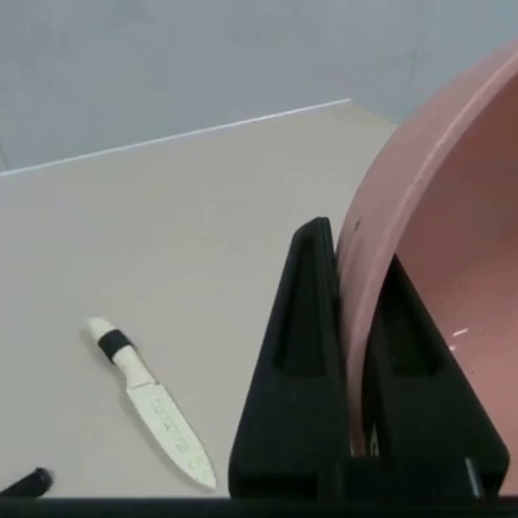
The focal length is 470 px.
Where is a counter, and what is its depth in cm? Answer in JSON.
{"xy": [19, 246], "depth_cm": 58.2}
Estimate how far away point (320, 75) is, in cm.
90.7
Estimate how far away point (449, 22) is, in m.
1.016
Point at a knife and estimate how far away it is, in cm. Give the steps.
Location: (160, 422)
Edge pixels: (137, 412), (167, 393)
Apparent span = sqrt((167 - 137)**2 + (412 - 393)**2) = 36 px
Physical span ~ 2.7 cm
Depth = focal length * physical span / apparent span = 470 * 2.7 / 36 = 35.2 cm
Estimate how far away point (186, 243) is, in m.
0.593
